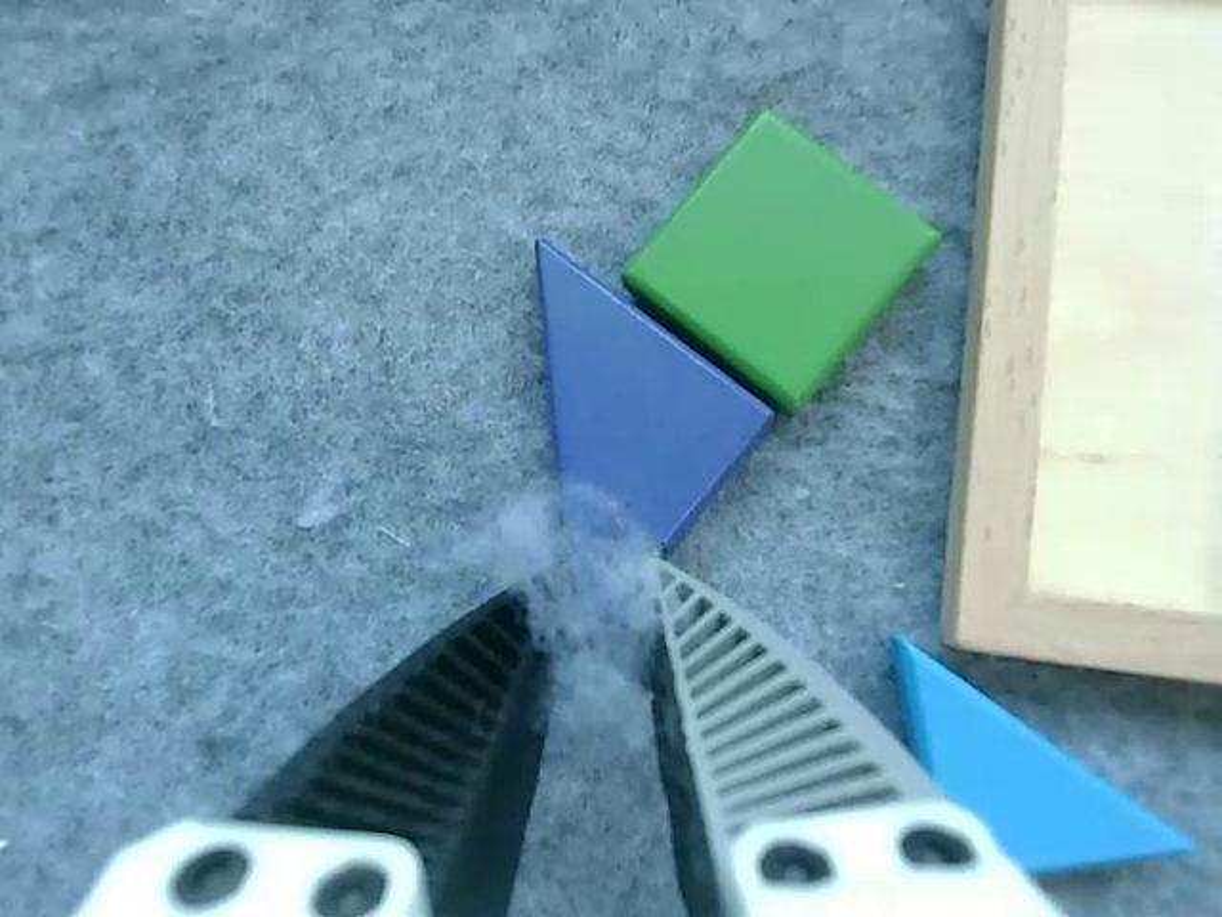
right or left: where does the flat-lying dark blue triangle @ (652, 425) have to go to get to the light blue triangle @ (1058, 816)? right
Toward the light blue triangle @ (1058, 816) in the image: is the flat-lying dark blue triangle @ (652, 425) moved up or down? down
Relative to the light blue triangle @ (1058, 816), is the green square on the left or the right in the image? left
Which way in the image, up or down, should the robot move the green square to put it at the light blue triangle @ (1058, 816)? down
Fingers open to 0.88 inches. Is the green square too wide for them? yes
